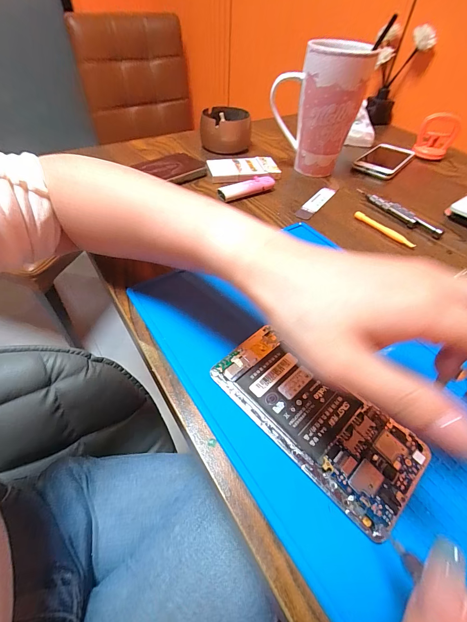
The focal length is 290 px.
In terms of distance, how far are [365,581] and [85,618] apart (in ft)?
0.89

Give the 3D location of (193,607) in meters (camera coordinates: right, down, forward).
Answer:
(-0.033, 0.246, 0.242)

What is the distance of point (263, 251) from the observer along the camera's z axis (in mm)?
152

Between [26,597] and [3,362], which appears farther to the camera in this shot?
[3,362]

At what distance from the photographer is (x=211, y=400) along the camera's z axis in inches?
8.25

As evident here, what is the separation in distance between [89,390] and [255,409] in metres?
0.37

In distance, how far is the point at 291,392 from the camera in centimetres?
21.1

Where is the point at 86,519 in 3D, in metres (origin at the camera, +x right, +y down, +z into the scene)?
(-0.165, 0.233, 0.327)

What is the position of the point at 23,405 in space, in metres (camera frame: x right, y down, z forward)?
(-0.305, 0.137, 0.424)

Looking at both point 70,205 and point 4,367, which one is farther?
point 4,367

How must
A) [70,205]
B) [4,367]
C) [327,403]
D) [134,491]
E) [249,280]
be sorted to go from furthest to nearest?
[4,367] > [134,491] > [70,205] > [327,403] > [249,280]

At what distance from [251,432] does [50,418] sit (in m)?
0.40

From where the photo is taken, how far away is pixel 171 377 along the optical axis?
222 mm

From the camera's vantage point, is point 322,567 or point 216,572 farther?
point 216,572

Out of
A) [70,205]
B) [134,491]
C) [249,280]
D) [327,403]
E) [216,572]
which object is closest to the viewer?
[249,280]

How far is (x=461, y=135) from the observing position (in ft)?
2.75

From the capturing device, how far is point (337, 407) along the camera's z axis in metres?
0.21

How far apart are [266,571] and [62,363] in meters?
0.42

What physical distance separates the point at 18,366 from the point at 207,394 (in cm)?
36.7

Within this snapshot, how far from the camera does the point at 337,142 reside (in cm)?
42.0

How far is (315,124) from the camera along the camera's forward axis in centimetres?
40.5

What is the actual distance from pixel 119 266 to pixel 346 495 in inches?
11.69

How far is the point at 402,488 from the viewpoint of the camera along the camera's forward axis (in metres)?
0.17
